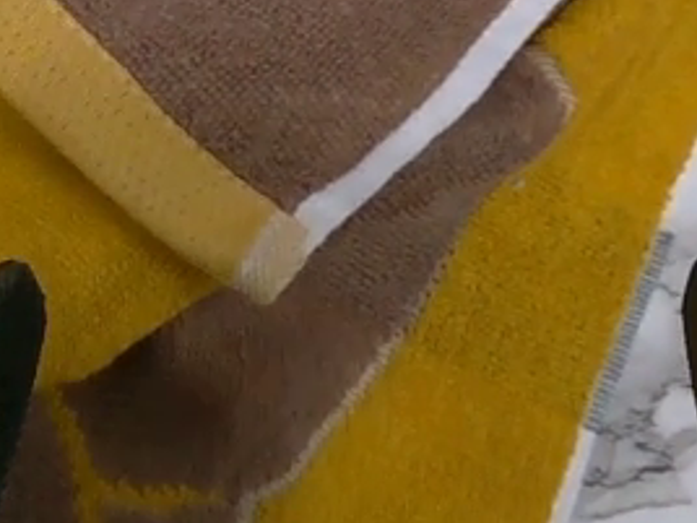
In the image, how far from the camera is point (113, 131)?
0.164 metres

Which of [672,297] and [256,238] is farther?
[672,297]

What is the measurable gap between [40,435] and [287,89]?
6.6cm

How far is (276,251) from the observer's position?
0.170 metres

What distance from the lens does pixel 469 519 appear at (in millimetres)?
226

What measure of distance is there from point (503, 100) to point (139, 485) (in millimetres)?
91

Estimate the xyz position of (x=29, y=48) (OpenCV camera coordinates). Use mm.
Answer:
(-46, -31, 162)

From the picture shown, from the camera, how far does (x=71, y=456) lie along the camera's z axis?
0.182 m

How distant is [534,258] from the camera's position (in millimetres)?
231

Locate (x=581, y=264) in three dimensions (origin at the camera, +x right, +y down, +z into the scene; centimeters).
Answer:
(4.9, 0.0, 23.5)

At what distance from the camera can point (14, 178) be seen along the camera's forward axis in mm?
166

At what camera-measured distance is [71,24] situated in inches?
6.43

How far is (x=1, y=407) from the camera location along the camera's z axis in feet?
0.453

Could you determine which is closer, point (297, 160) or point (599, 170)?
point (297, 160)

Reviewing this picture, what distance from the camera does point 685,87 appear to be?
0.240 m

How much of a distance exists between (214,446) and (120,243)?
0.127ft

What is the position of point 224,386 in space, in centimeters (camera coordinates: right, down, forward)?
(-2.0, 2.0, 18.8)

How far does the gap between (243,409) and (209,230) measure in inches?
1.45

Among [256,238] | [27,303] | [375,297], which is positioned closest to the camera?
[27,303]

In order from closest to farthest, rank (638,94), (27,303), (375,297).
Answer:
(27,303) < (375,297) < (638,94)

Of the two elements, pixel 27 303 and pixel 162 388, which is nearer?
pixel 27 303

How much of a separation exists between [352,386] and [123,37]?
0.081 metres

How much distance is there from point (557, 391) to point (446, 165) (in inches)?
2.35
